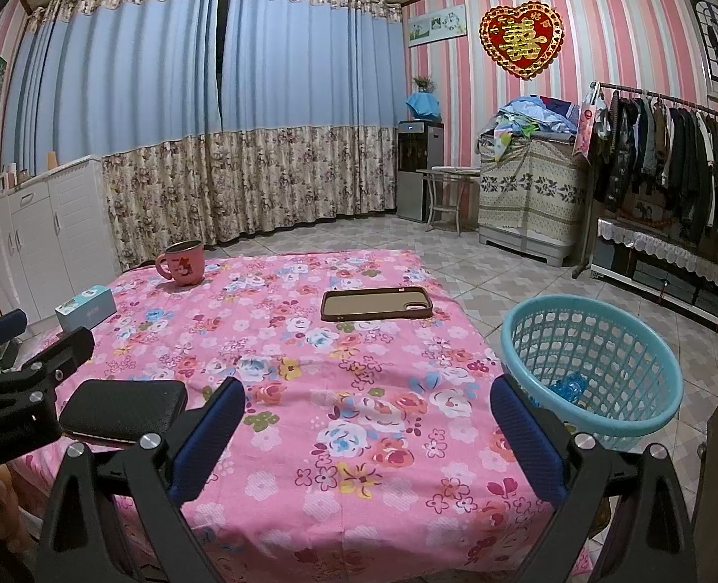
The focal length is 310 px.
Measured in 3D, the distance from point (301, 301) to point (583, 145) is 6.3 ft.
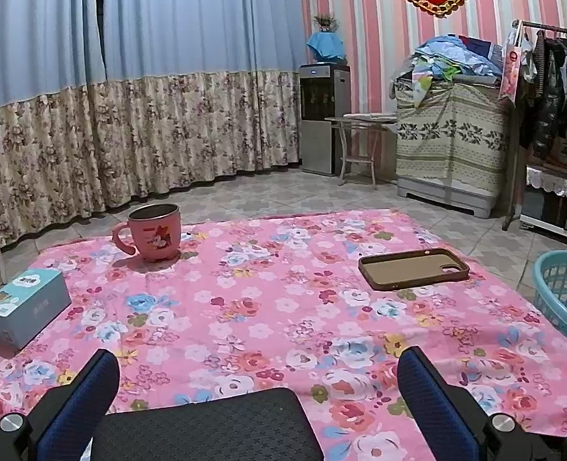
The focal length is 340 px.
Measured in 3D, the distance from point (66, 33) to point (8, 269) is 5.1 ft.
